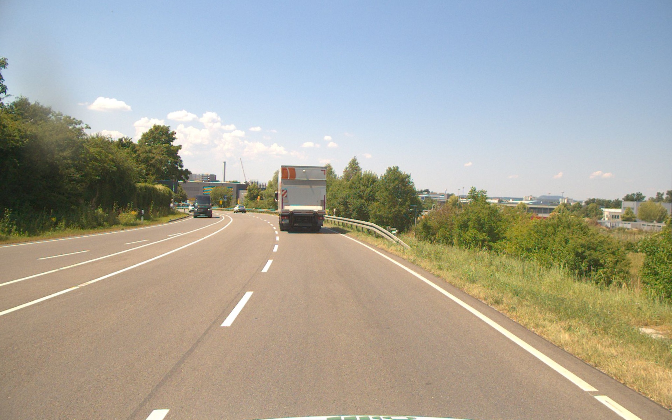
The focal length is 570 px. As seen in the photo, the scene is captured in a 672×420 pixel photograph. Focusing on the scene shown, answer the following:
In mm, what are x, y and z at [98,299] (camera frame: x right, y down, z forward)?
(-4021, 1460, 9366)

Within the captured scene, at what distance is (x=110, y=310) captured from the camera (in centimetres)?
823

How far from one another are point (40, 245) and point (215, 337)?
57.0ft

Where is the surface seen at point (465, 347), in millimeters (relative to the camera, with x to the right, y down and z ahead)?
(1399, 1520, 6383)

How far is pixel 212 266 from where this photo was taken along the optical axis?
1442 centimetres

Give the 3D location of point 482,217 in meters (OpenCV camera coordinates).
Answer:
(10.00, 0.74, 40.14)

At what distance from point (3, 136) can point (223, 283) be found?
74.6 ft

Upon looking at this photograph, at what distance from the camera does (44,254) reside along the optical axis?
1760 cm

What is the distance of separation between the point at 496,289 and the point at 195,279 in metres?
6.18

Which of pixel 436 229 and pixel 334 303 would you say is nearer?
pixel 334 303

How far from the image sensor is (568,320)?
7895 mm

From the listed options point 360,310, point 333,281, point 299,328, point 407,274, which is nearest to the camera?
point 299,328

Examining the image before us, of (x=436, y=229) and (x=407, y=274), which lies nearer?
(x=407, y=274)

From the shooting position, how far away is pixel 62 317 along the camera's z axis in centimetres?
774

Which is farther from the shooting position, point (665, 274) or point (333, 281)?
point (665, 274)

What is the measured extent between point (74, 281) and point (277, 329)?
20.2 feet

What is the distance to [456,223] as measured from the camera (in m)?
45.6

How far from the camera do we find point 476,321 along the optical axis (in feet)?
25.7

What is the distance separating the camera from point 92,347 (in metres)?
6.18

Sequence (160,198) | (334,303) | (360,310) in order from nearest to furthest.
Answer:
(360,310) → (334,303) → (160,198)

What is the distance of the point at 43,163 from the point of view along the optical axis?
33303 mm

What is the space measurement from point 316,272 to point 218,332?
21.8 ft

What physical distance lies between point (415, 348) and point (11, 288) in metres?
7.94
